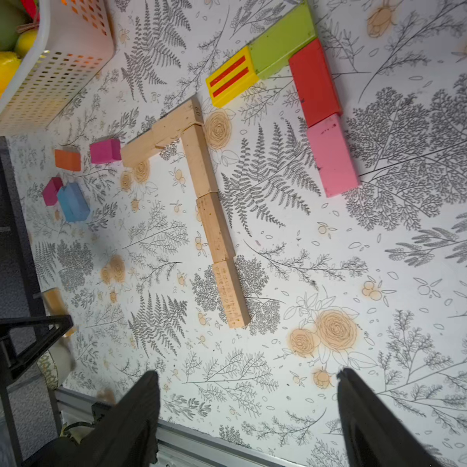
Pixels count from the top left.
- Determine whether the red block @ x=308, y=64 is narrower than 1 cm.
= no
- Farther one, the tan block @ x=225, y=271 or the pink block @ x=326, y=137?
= tan block
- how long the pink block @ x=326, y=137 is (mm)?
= 61
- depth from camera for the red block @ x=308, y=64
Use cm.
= 22.6
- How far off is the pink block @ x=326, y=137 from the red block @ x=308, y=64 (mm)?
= 61
